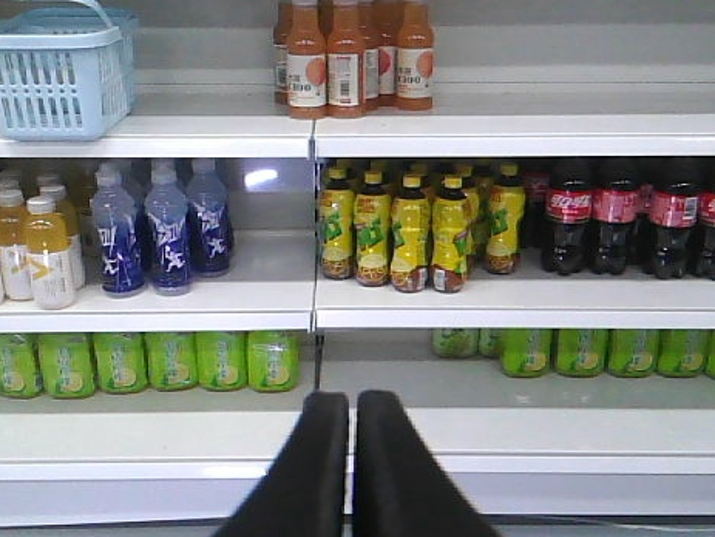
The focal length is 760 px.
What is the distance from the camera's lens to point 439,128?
1.205 m

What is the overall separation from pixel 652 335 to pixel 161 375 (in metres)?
0.963

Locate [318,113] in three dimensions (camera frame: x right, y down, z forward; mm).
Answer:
(-64, -258, 1265)

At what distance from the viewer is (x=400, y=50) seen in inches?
51.44

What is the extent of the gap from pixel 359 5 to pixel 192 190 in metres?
0.423

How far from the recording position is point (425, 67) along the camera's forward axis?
1307 millimetres

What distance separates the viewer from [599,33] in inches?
57.20

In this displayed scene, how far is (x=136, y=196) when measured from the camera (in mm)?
1313

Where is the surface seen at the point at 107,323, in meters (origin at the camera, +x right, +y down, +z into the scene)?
(-0.418, 0.092, 1.277)

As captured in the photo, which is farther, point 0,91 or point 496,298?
point 496,298

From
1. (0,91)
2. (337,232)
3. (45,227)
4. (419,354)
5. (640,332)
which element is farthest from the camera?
(419,354)

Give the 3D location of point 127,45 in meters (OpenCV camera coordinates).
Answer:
(-0.369, -0.359, 1.222)

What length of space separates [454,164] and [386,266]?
0.214 metres

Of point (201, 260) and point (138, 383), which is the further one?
point (138, 383)

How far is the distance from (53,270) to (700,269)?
1.127 meters

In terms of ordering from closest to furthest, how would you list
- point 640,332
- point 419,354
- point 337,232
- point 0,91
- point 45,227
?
point 0,91 → point 45,227 → point 337,232 → point 640,332 → point 419,354

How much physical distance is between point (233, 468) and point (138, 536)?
222 millimetres

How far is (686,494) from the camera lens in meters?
1.381

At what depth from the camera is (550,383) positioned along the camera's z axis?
1542 millimetres

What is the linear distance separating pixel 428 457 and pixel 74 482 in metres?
1.389

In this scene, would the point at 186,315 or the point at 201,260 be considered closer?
the point at 186,315

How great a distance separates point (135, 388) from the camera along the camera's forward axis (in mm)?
1515

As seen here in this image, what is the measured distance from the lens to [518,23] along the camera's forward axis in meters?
1.445
